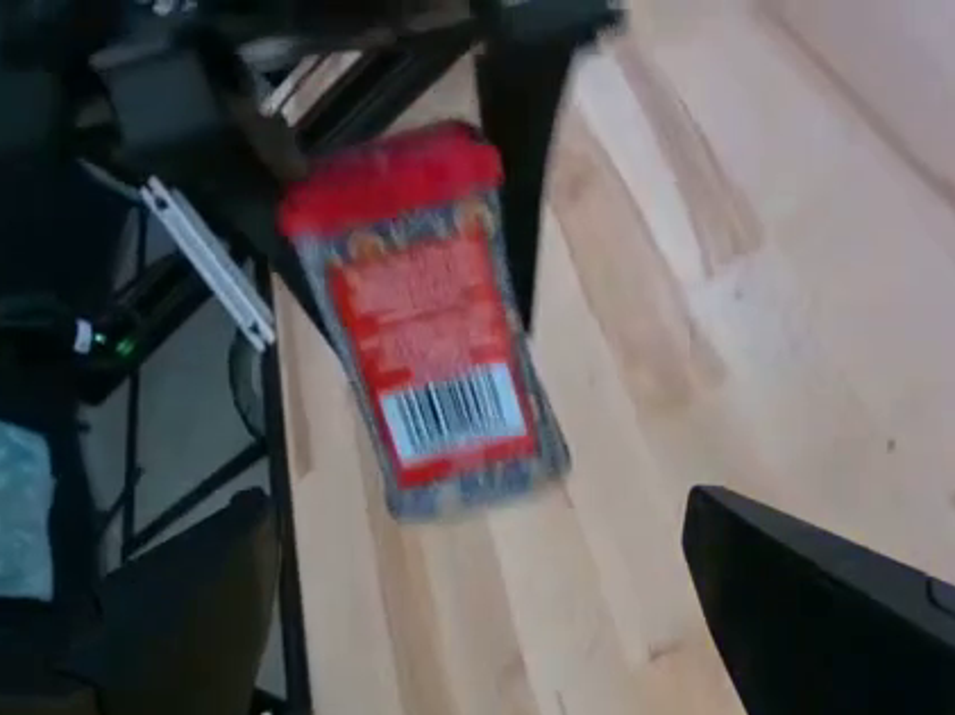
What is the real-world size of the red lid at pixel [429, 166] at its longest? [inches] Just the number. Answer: 1.7
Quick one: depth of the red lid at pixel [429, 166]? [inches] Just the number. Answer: 5.6
